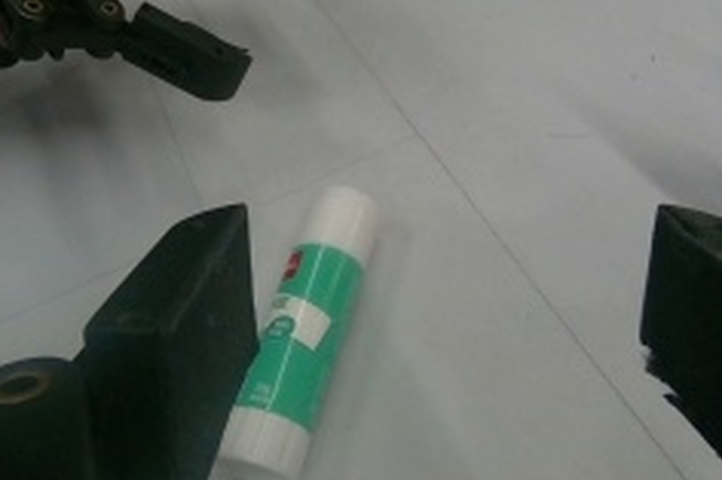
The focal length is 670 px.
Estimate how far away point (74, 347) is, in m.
0.232
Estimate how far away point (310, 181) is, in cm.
26.7
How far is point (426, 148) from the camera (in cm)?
26.9
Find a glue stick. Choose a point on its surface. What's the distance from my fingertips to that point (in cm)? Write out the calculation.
Where the fingertips would meet: pixel (443, 252), depth ~ 11.2 cm
Glue stick: pixel (279, 395), depth ~ 18.4 cm
Forward = object depth - fingertip depth = 18.4 - 11.2 = 7.2 cm
Right of the fingertips ~ -3.9 cm
Down from the fingertips ~ 4.4 cm
Straight-line distance = sqrt(forward**2 + right**2 + down**2) = sqrt(7.2**2 + (-3.9)**2 + 4.4**2) = 9.3 cm
